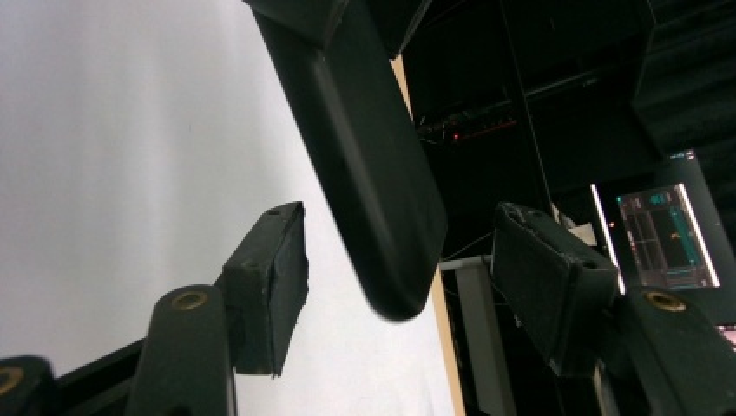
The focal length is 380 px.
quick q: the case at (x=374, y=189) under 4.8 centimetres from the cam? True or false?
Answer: false
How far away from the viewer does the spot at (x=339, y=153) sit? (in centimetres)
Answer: 7.8 centimetres
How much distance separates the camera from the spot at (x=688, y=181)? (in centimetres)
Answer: 134.2 centimetres
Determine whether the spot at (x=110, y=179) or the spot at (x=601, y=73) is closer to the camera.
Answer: the spot at (x=110, y=179)
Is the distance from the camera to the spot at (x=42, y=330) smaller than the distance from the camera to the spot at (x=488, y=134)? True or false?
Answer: true
